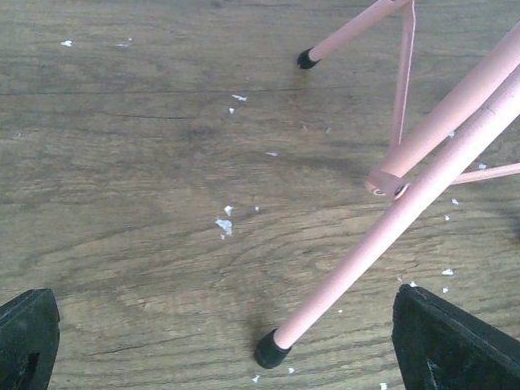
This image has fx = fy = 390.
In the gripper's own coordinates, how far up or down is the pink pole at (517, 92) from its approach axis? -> It's 3.4 centimeters up.
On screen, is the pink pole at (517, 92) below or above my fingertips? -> The pink pole at (517, 92) appears above the fingertips in the photo.
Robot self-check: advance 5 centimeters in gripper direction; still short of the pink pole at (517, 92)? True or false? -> True
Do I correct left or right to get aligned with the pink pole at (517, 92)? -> The pink pole at (517, 92)? right.
